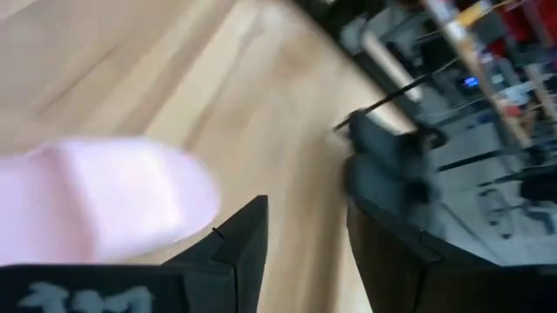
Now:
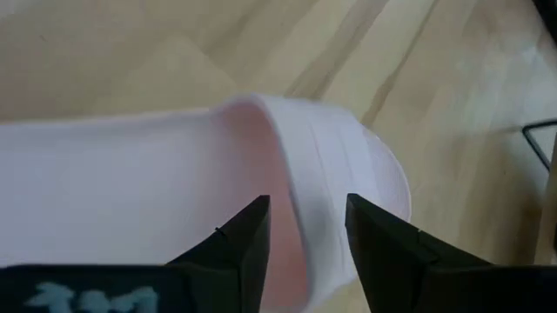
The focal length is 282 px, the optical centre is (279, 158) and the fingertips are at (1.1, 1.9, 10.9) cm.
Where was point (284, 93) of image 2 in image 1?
[111, 131]
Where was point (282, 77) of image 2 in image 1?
[112, 116]
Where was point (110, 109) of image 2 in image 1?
out of view
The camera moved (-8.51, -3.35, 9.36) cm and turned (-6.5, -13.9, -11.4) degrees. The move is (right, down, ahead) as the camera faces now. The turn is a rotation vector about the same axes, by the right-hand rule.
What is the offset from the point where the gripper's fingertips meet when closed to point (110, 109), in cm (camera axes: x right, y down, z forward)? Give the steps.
Same point in image 1: out of view, so can't triangulate
Estimated depth ~ 13.7 cm
Right of the camera = (x - centre x) * depth / focal length = (110 - 279) * 13.7 / 282 = -8.2 cm
Down from the camera = (y - centre y) * depth / focal length = (109 - 158) * 13.7 / 282 = -2.4 cm
From the fingertips = (right, down, depth) - fingertips = (-8.2, -2.4, 13.7) - (1.1, 1.9, 10.9) = (-9.3, -4.3, 2.8) cm
Would closing now pinch that exact spot? no
